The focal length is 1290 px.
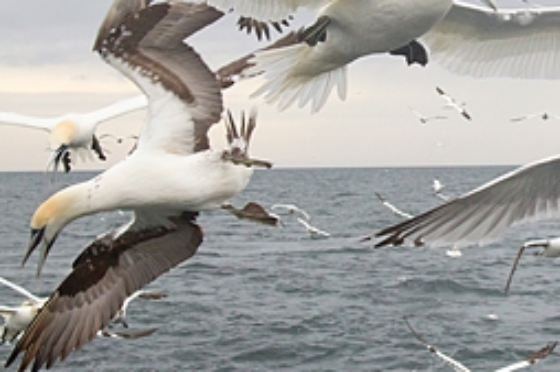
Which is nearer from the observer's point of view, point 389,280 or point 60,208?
point 60,208

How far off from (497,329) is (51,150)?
55.2 feet

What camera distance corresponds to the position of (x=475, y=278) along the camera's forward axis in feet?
114

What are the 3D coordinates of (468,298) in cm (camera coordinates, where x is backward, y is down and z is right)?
(-3055, 267, 447)

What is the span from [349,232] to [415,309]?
23.4 metres

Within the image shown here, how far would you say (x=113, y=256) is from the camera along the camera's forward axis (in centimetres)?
904

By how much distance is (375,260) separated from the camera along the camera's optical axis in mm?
40752

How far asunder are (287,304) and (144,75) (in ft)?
68.0

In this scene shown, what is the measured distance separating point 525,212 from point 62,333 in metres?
3.47

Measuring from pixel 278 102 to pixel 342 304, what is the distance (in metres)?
19.8

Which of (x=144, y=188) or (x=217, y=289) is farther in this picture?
(x=217, y=289)

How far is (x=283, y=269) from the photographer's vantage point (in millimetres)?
38676

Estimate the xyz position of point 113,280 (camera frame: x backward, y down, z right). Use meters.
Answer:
(-8.99, 0.65, -1.13)

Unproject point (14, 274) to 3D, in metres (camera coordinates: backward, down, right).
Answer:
(-36.96, 2.46, -7.41)

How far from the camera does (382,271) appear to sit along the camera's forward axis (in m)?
36.7

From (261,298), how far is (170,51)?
72.5ft

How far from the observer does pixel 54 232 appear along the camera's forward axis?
27.9ft

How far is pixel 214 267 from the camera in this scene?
132 ft

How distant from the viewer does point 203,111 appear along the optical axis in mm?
9010

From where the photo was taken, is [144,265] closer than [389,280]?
Yes

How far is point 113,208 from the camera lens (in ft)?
28.1
